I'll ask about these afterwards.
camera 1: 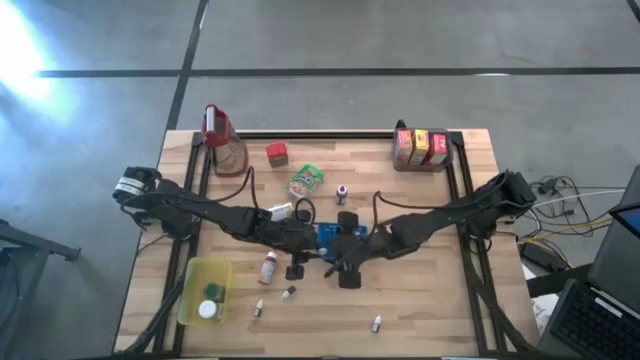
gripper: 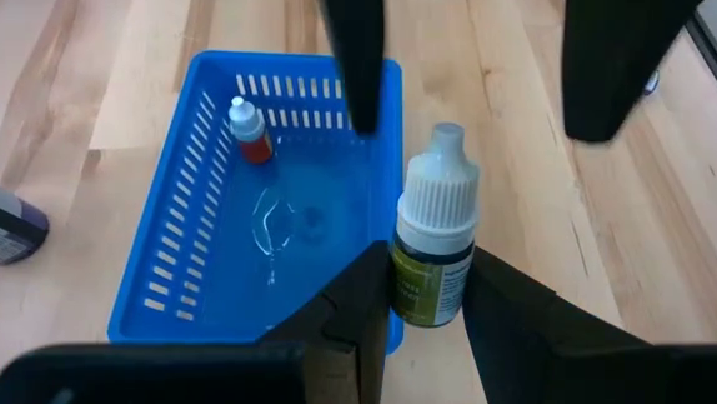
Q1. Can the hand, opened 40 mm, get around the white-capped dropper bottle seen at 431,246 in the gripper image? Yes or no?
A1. Yes

